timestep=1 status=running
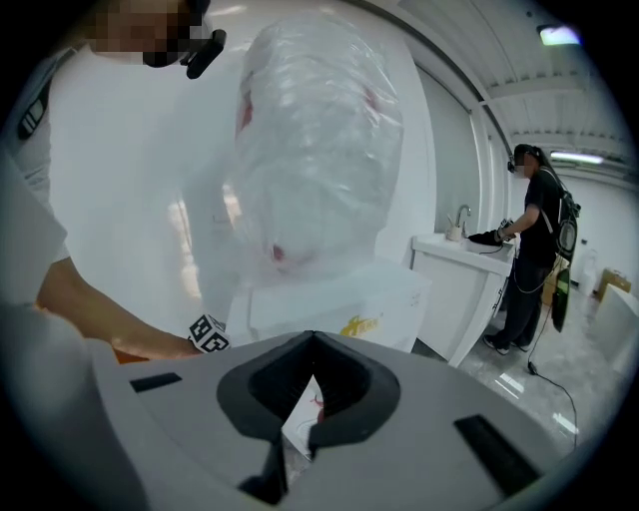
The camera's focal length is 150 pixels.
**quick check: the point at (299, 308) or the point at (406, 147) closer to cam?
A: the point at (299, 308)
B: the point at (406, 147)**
A

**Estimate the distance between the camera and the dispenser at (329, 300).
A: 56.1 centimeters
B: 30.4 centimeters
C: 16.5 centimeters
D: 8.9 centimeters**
C

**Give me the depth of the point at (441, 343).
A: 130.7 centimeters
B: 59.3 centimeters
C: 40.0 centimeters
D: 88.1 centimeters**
B

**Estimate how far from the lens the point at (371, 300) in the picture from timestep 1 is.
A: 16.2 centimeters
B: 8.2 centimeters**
A

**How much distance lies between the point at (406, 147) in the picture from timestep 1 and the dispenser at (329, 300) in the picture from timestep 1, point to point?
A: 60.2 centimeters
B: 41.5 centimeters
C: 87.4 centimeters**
C

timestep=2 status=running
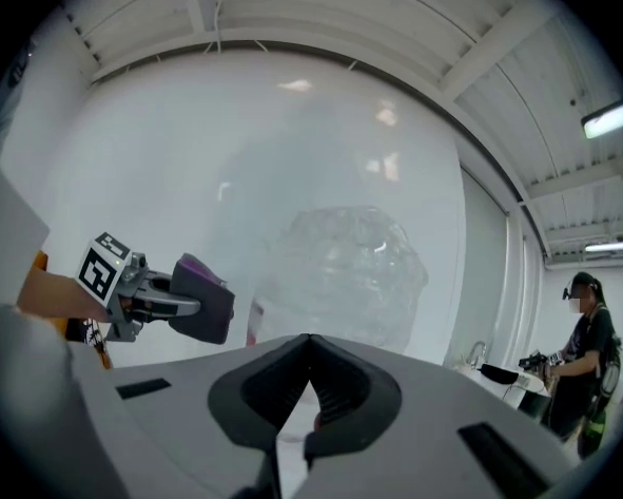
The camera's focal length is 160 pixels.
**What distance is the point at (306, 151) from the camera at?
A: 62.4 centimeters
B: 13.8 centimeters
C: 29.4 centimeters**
A

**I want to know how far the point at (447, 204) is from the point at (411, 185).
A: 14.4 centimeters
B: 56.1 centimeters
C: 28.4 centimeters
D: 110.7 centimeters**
C

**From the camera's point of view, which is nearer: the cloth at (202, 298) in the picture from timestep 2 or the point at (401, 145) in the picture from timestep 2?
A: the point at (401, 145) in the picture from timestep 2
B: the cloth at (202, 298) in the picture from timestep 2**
B

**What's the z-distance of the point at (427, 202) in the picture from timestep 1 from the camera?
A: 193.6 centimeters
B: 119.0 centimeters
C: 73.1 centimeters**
C

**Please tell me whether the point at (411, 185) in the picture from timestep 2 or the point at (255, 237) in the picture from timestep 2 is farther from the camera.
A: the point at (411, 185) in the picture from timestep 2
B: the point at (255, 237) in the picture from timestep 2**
A

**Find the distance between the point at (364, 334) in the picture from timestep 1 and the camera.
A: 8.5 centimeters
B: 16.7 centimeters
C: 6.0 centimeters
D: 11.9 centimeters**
B

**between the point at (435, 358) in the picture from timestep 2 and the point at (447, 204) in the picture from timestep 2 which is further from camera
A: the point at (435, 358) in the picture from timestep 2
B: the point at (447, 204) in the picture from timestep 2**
B

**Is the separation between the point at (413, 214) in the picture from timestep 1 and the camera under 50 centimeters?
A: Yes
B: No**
B

